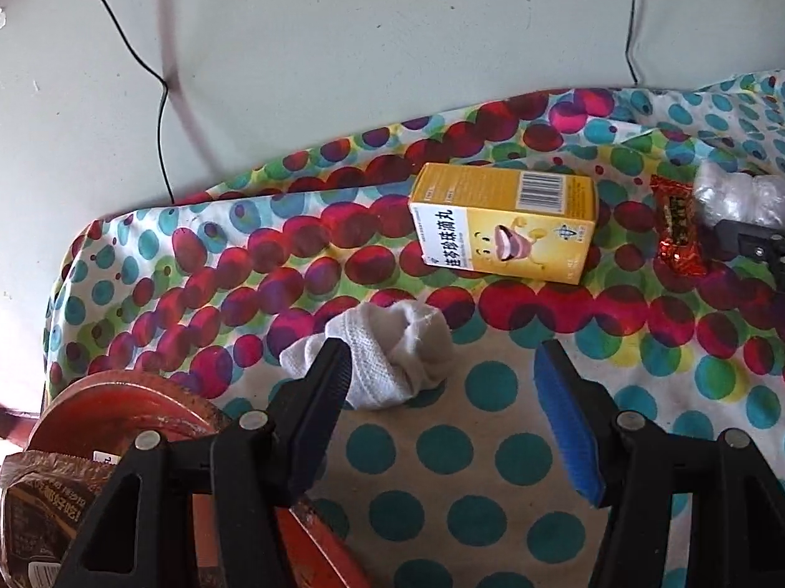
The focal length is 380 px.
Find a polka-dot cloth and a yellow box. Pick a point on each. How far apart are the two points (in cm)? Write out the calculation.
Polka-dot cloth: pixel (449, 494), depth ≈ 14.0 cm
Yellow box: pixel (522, 224), depth ≈ 17.1 cm
Difference across the image ≈ 12.2 cm
Depth difference = 17.1 − 14.0 = 3.1 cm
Distance = √(difference across the image² + depth difference²) = √(12.2² + 3.1²) = 12.6 cm
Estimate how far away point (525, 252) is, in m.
0.185
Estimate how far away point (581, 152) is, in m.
0.242
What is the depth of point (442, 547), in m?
0.124
